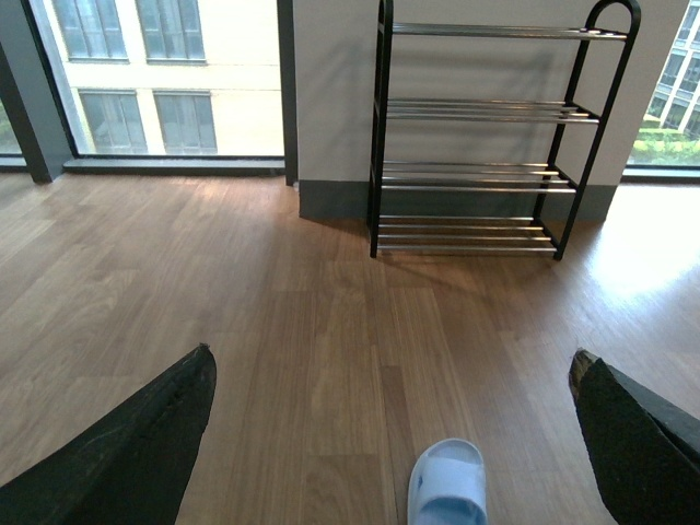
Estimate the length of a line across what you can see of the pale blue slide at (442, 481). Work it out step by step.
True span ~ 9.8 cm
Opposite edges: (410, 481), (485, 481)
Span in the image = 485 - 410 = 75 px
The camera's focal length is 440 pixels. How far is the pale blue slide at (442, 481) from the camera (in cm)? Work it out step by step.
Distance from the camera = focal length * true span / span in the image = 440 * 9.8 / 75 = 57.5 cm
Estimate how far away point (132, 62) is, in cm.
151.1
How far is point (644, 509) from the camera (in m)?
0.08
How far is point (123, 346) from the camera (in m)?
0.82
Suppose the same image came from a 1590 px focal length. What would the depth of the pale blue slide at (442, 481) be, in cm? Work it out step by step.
Distance from the camera = focal length * true span / span in the image = 1590 * 9.8 / 75 = 207.8 cm
